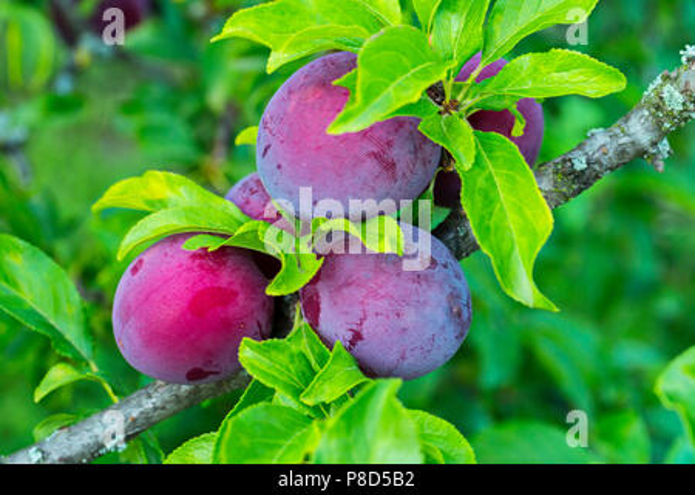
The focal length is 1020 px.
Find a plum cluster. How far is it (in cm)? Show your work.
Pixel: (348, 285)
Endpoints: (128, 359), (539, 112)
Size in pixels = √((539 - 128)² + (359 - 112)²) = 480 px
Physical size ≈ 12.9 cm
Depth = focal length · physical size / size in pixels = 1020 · 12.9 / 480 = 27.4 cm
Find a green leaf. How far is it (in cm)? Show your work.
Pixel: (507, 215)
Endpoints: (487, 133), (532, 307)
Size in pixels = √((532 - 487)² + (307 - 133)²) = 180 px
Physical size ≈ 4.5 cm
Depth = focal length · physical size / size in pixels = 1020 · 4.5 / 180 = 25.5 cm
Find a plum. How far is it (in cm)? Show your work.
Pixel: (340, 155)
Endpoints: (263, 116), (428, 183)
Size in pixels = √((428 - 263)² + (183 - 116)²) = 178 px
Physical size ≈ 4.7 cm
Depth = focal length · physical size / size in pixels = 1020 · 4.7 / 178 = 26.9 cm
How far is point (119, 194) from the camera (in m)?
0.300
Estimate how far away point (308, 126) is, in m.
0.268
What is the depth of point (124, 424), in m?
0.301
